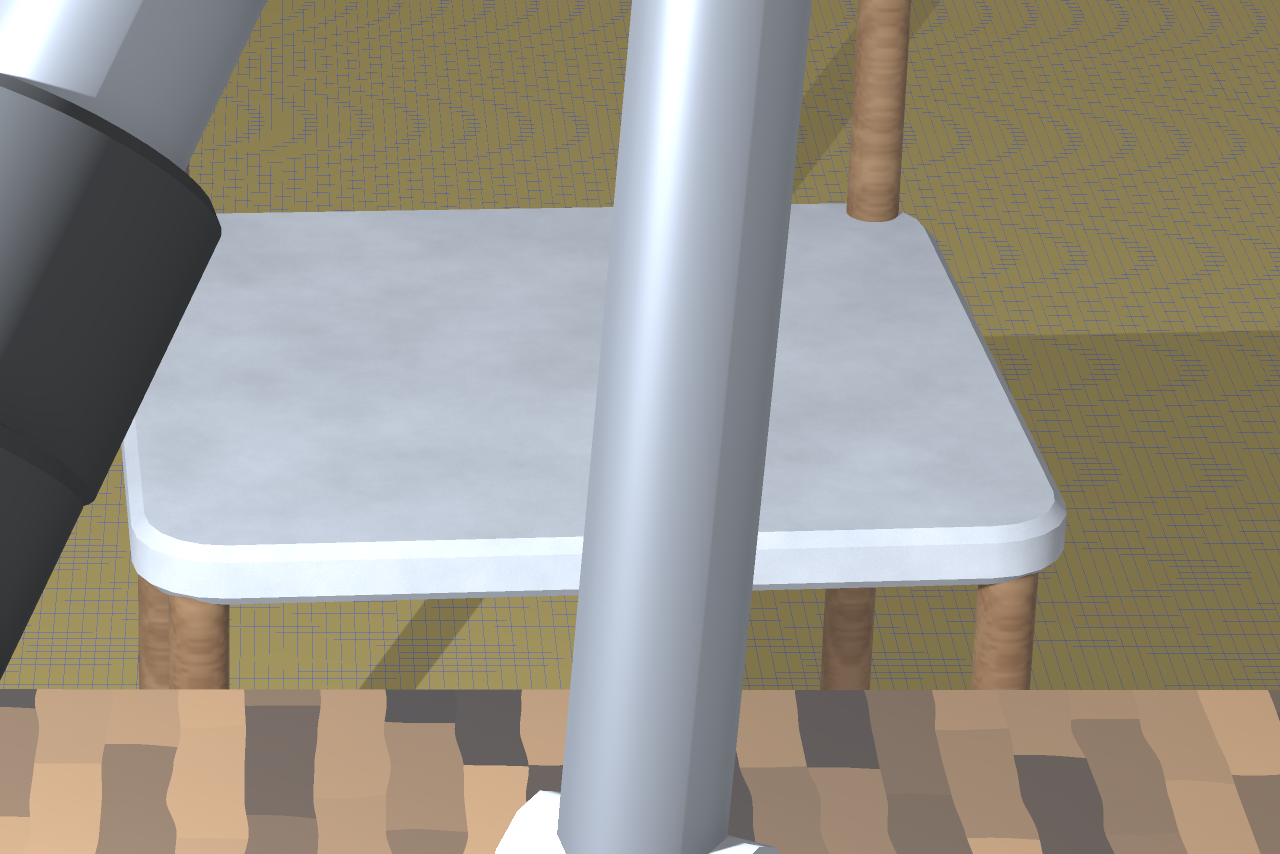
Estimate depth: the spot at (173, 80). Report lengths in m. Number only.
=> 0.85
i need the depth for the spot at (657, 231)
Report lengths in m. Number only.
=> 1.18
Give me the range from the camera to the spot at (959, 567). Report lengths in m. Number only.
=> 2.31
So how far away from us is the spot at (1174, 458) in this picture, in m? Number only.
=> 3.51
